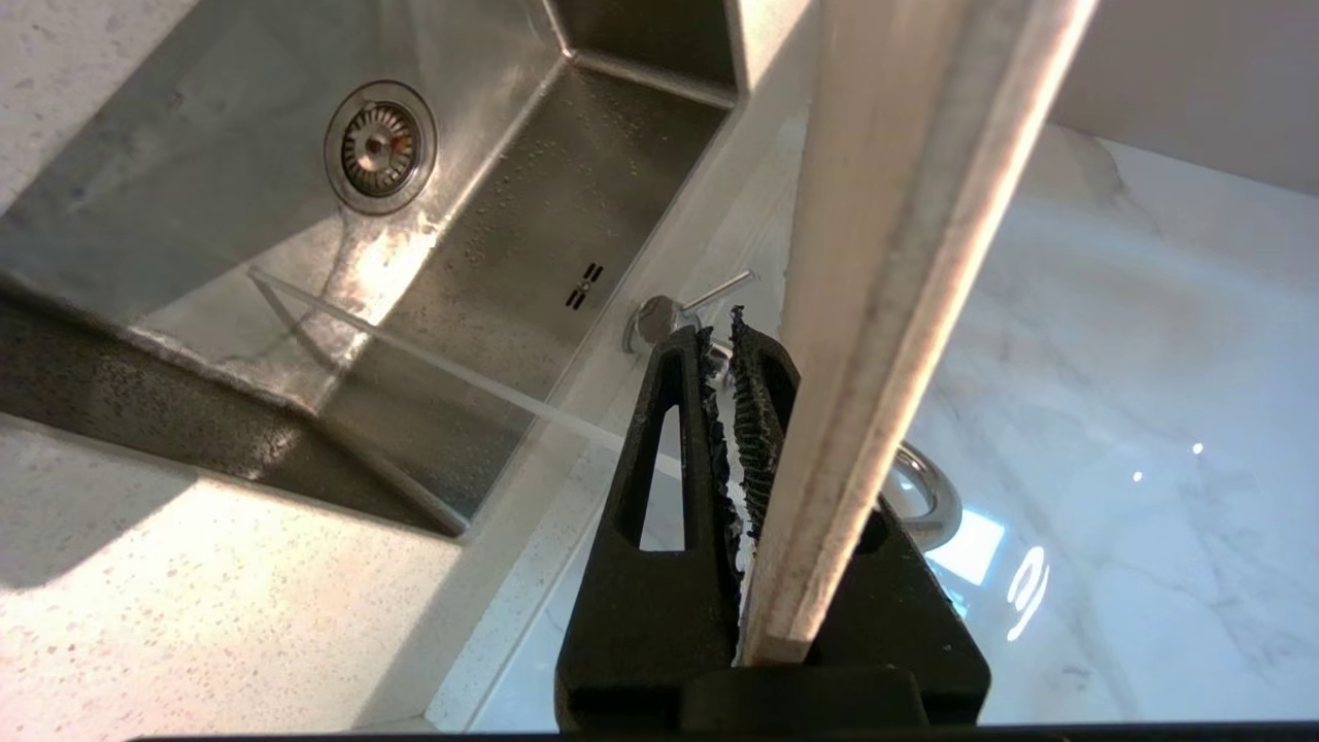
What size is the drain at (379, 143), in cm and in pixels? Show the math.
Physical span ≈ 11.3 cm
Edges: (379, 81), (379, 213)
Span in pixels = 213 − 81 = 132 px
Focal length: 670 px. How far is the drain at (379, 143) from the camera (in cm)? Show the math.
Depth = focal length × physical span / span in pixels = 670 × 11.3 / 132 = 57.4 cm
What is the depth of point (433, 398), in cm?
61.7
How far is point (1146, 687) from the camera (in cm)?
51.0
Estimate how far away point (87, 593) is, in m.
0.286
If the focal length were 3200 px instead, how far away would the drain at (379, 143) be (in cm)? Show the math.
Depth = focal length × physical span / span in pixels = 3200 × 11.3 / 132 = 273.9 cm
